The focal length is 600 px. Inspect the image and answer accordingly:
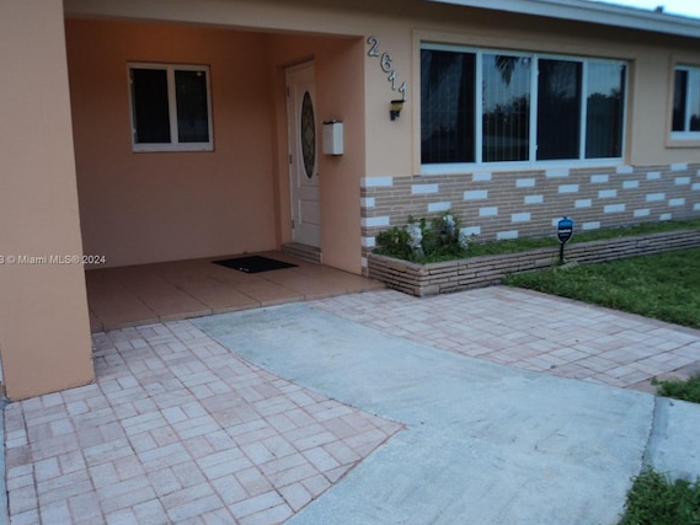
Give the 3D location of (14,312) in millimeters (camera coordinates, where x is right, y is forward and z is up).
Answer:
(-2130, 3768, -320)

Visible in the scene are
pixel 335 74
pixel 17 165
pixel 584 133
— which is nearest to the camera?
pixel 17 165

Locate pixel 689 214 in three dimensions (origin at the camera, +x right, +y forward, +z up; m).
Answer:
(5.65, 10.03, 0.80)

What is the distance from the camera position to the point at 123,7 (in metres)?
5.23

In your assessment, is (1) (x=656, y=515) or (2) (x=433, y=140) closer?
(1) (x=656, y=515)

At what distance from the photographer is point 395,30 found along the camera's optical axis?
6663 mm

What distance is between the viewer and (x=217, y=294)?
6.12 meters

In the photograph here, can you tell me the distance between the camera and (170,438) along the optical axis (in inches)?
130

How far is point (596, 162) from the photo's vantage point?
28.9 ft

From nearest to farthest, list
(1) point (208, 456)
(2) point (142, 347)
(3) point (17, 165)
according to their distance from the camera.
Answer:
(1) point (208, 456), (3) point (17, 165), (2) point (142, 347)

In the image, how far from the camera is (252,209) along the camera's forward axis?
8464 mm

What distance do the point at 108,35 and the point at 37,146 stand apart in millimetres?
4097

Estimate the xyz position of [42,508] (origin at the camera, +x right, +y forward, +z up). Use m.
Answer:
(-1.38, 2.68, -1.11)

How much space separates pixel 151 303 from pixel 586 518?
14.4 ft

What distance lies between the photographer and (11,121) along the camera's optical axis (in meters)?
3.63

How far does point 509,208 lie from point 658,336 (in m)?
3.21

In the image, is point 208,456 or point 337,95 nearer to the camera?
point 208,456

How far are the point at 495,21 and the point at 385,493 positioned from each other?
6351 mm

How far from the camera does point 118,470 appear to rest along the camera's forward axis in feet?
9.78

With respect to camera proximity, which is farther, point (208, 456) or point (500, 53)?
point (500, 53)

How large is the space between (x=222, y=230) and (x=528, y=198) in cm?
419

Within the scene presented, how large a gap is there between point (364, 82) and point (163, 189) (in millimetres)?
3037

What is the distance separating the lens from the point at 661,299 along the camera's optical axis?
593 cm
